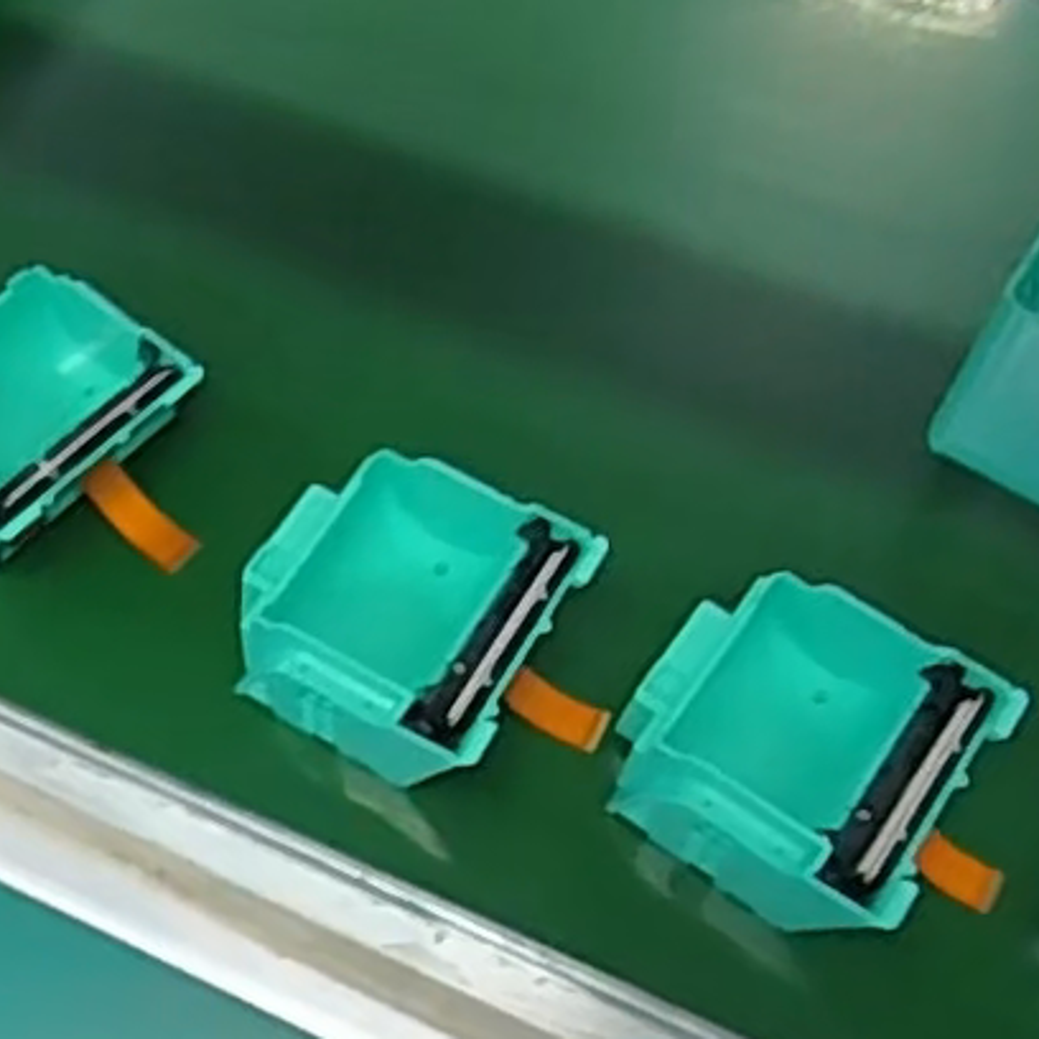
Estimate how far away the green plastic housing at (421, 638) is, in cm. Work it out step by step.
Endpoints: (471, 475), (310, 736)
Physical span ~ 8.2 cm
Span in the image = sqrt((471 - 310)**2 + (736 - 475)**2) = 307 px
Focal length ~ 1550 px
Distance from the camera = focal length * physical span / span in the image = 1550 * 8.2 / 307 = 41.4 cm
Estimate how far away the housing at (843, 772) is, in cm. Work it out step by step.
Endpoints: (619, 714), (920, 889)
Physical span ~ 8.9 cm
Span in the image = sqrt((920 - 619)**2 + (889 - 714)**2) = 348 px
Distance from the camera = focal length * physical span / span in the image = 1550 * 8.9 / 348 = 39.6 cm
